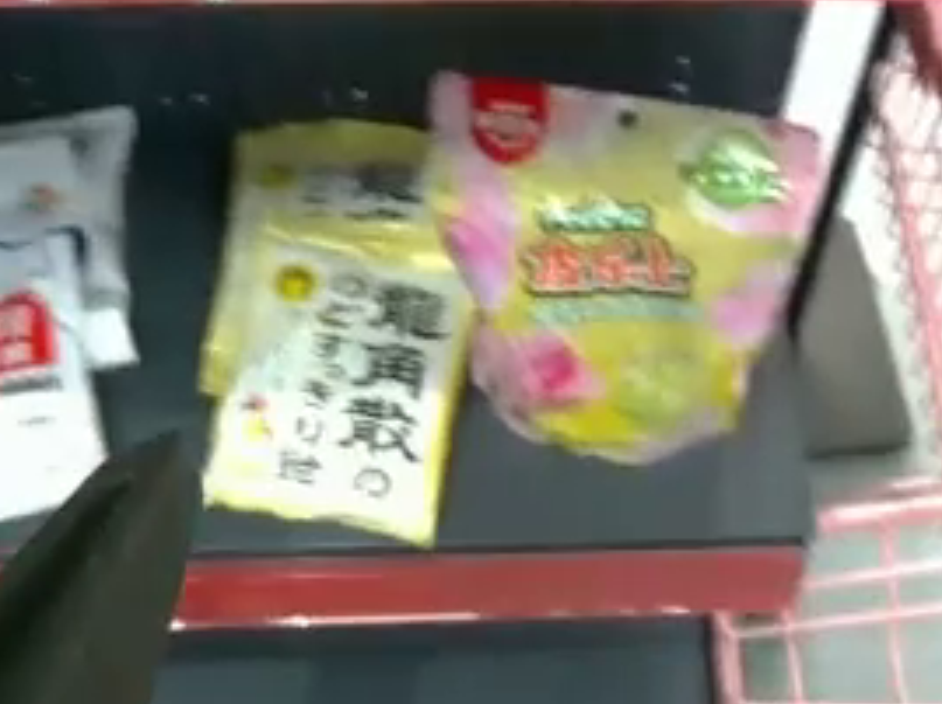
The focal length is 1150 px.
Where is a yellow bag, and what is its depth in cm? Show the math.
Location: (337, 323)
Opposite edges: (238, 366), (451, 406)
Size in pixels = √((451 − 238)² + (406 − 366)²) = 217 px
Real size ≈ 12.2 cm
Depth = focal length × real size ÷ size in pixels = 1150 × 12.2 ÷ 217 = 64.7 cm
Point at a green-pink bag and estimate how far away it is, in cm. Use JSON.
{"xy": [621, 250], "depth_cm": 53.4}
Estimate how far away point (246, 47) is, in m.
0.691
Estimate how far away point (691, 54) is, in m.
0.695
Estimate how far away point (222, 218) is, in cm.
72.0
